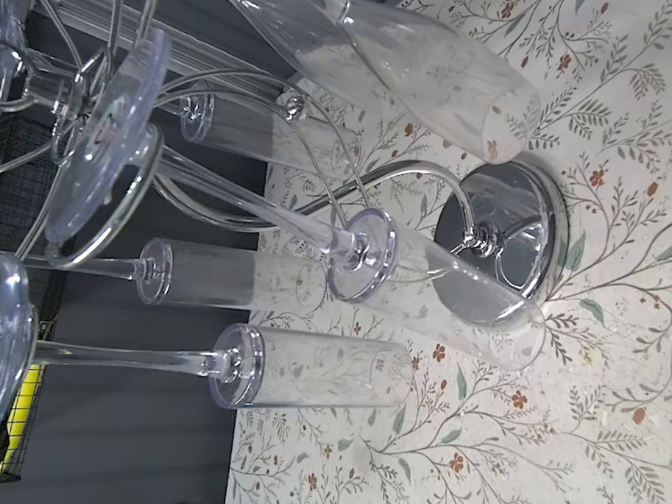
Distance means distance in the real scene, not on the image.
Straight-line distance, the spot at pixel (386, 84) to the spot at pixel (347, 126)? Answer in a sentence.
That's roughly 46.3 cm.
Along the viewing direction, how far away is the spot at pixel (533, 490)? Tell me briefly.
About 36.4 cm from the camera.
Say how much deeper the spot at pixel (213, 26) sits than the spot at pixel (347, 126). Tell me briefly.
By about 15.3 cm.
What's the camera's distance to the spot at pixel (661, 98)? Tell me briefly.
Somewhere near 32.5 cm.
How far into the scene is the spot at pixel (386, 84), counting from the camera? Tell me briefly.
Estimated at 25.8 cm.
